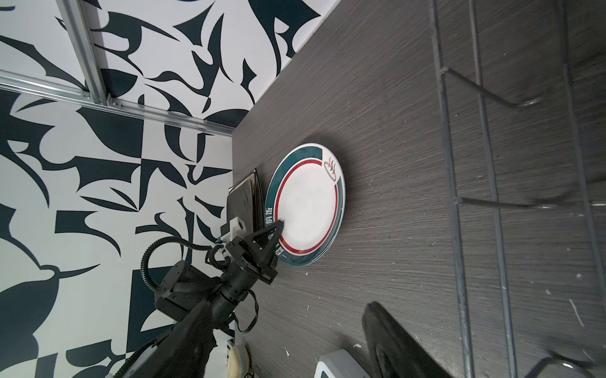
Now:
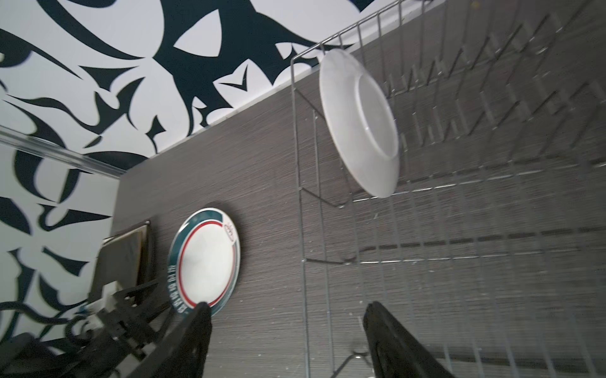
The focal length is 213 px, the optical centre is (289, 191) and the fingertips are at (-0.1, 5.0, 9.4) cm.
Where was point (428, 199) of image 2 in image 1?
out of view
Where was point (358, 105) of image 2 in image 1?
out of view
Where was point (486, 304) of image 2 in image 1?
out of view
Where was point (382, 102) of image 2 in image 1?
out of view
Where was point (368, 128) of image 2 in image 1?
out of view
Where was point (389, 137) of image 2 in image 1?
out of view
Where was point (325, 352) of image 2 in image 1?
[486, 336]
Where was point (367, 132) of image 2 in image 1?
out of view
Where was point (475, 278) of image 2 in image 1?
out of view
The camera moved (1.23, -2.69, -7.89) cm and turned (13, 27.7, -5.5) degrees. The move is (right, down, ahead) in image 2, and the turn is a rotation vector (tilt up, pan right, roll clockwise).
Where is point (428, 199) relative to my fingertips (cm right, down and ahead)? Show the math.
Match in image 1: out of view, so can't triangulate
Depth ≈ 28.4 cm
Right of the camera = (x - centre x) * depth / focal length = (428 - 289) * 28.4 / 213 = 18.5 cm
Down from the camera = (y - centre y) * depth / focal length = (199 - 191) * 28.4 / 213 = 1.1 cm
Offset = (right, down, depth) - fingertips = (18.5, 1.1, 28.4) - (-0.1, 5.0, 9.4) = (18.6, -3.9, 19.0) cm
Between the fingers? no
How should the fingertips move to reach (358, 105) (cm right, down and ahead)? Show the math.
Match in image 1: out of view, so can't triangulate
Depth ≈ 21.5 cm
Right of the camera ≈ 7.0 cm
Down from the camera ≈ -8.2 cm
Offset = (right, down, depth) - fingertips = (7.0, -8.2, 21.5) - (-0.1, 5.0, 9.4) = (7.1, -13.2, 12.1) cm
Between the fingers? no
